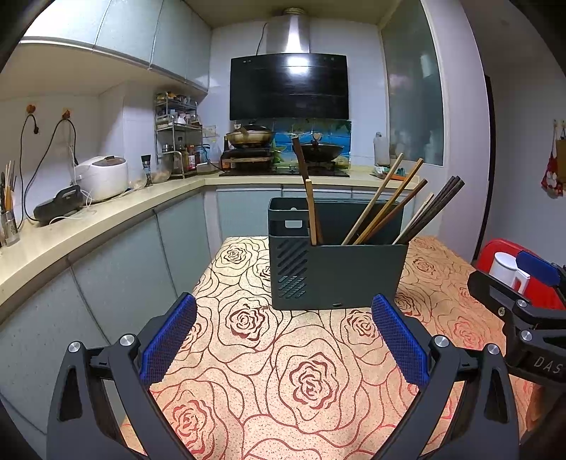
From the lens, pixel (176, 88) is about 1109 mm away.
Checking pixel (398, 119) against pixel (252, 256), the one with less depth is pixel (252, 256).
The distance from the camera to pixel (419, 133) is 957 mm.
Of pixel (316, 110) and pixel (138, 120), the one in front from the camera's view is pixel (138, 120).
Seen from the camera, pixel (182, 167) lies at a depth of 1200 mm.
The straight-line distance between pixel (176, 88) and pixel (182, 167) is 600 mm.
